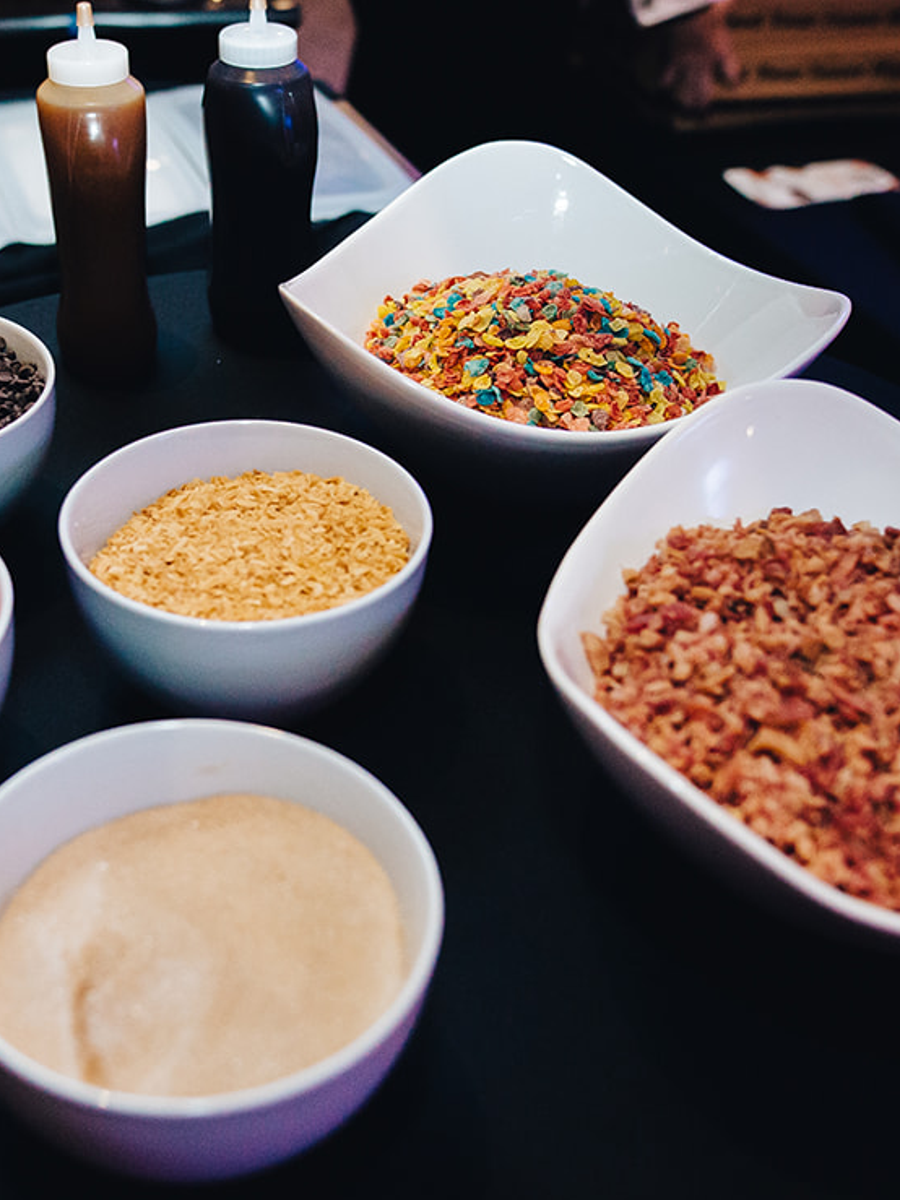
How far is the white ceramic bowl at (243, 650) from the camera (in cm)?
79.6
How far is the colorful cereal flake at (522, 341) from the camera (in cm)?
106.3
